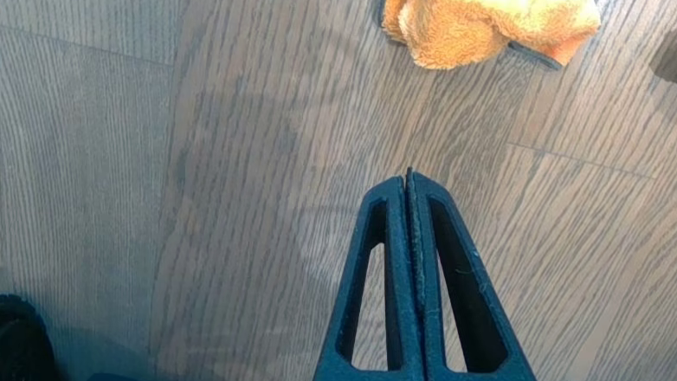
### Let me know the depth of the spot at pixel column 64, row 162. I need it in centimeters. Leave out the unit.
44

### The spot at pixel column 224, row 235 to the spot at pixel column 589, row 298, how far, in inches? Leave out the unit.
13

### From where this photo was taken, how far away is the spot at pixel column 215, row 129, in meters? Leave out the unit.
0.43

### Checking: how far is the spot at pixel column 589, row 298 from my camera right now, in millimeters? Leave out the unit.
477

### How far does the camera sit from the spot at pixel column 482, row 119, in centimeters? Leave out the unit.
42

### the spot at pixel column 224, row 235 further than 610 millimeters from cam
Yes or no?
no

